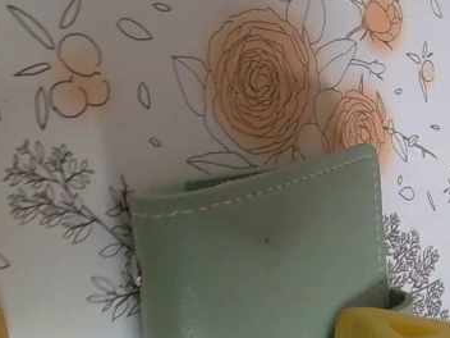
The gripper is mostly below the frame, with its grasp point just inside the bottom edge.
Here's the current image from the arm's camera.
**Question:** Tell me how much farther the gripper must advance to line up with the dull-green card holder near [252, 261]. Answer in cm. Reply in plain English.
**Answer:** For the fingertips to be even with the dull-green card holder near [252, 261], the arm must advance 1.6 centimeters.

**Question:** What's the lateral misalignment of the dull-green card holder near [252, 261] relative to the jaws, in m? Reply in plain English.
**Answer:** With respect to the gripper tips, the lateral displacement of the dull-green card holder near [252, 261] is 0.013 meters right.

